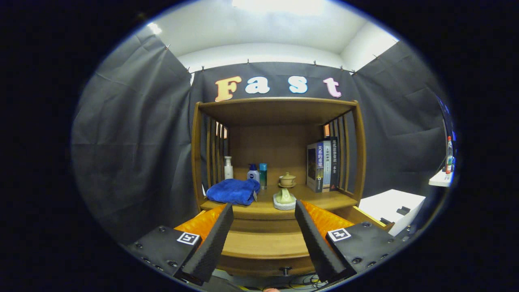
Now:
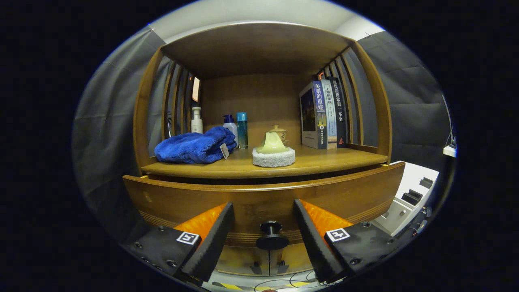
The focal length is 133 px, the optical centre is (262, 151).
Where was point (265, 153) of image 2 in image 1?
[281, 203]
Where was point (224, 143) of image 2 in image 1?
[254, 191]
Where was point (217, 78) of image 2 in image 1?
[242, 126]
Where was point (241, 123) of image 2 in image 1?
[262, 171]
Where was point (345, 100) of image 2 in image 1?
[339, 154]
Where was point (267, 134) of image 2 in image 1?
[283, 188]
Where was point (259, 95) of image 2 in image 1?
[276, 145]
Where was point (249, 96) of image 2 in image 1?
[268, 145]
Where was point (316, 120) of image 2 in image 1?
[316, 173]
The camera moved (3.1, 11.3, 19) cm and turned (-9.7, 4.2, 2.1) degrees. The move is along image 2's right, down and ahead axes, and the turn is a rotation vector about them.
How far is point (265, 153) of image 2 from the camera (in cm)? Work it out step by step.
In image 1: (281, 203)
Lens distortion: too large to triangulate
Depth by eye ~ 21.7 cm
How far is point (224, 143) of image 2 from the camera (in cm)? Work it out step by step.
In image 1: (254, 191)
Lens distortion: too large to triangulate
Depth by eye ~ 31.6 cm
